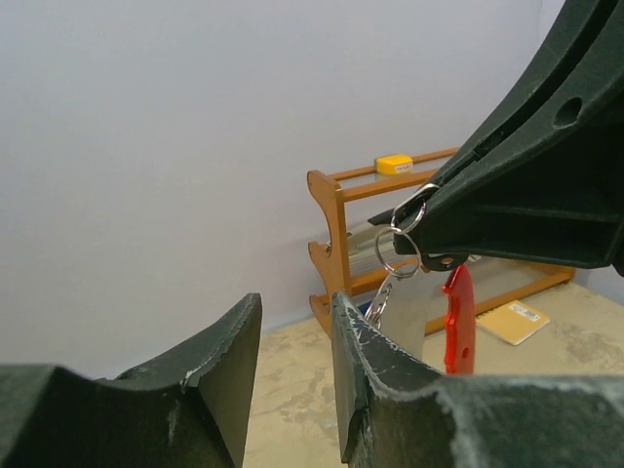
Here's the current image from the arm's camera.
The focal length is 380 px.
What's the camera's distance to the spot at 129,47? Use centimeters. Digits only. 53.0
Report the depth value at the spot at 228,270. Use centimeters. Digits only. 69.6
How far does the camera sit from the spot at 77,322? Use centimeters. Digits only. 62.9
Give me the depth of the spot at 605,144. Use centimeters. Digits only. 12.4
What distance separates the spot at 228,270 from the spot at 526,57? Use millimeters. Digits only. 728
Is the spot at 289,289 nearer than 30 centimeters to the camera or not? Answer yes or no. no
